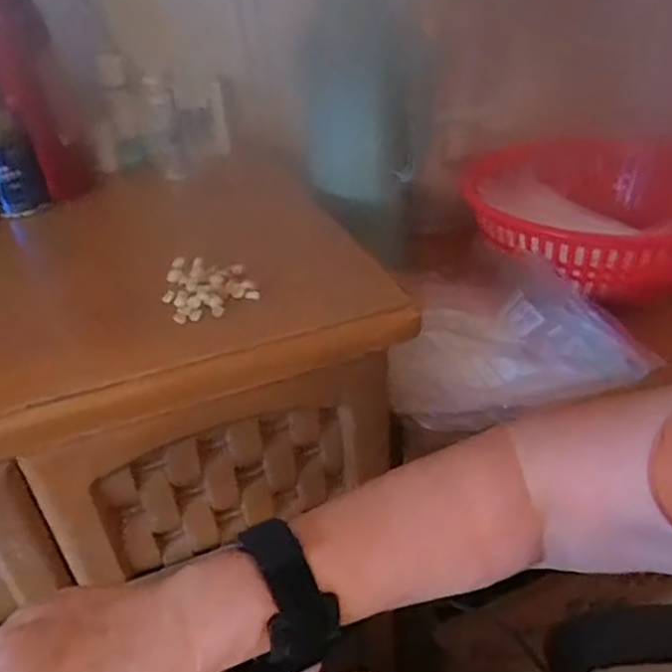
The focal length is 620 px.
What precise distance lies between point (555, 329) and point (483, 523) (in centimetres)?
41.7

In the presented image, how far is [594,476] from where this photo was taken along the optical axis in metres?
0.298

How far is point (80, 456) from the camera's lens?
44.8 centimetres

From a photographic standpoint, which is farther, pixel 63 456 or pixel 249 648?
pixel 63 456

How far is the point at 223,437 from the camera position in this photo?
1.649 ft

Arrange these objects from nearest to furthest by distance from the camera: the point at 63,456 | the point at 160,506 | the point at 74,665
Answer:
the point at 74,665 < the point at 63,456 < the point at 160,506

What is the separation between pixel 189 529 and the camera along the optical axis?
1.768ft

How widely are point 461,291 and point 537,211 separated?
300 millimetres

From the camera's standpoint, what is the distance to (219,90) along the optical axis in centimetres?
80.9

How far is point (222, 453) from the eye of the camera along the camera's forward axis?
513 mm

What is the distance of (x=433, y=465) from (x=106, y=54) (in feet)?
2.364

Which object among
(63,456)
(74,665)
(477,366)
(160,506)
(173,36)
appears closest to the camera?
(74,665)

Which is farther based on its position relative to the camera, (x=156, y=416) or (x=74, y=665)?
(x=156, y=416)

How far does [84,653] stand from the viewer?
0.892 ft

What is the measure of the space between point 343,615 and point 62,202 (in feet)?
2.135

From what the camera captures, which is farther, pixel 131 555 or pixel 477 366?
pixel 477 366

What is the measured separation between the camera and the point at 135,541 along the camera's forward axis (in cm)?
51.9

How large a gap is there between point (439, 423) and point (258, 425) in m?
0.183

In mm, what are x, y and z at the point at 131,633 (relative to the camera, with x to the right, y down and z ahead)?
(-92, 135, 278)

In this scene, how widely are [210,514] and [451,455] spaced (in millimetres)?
282

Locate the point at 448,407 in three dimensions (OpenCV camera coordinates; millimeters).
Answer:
(111, 70, 608)

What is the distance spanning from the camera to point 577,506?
0.306m

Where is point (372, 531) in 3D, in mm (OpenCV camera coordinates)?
(18, 96, 302)
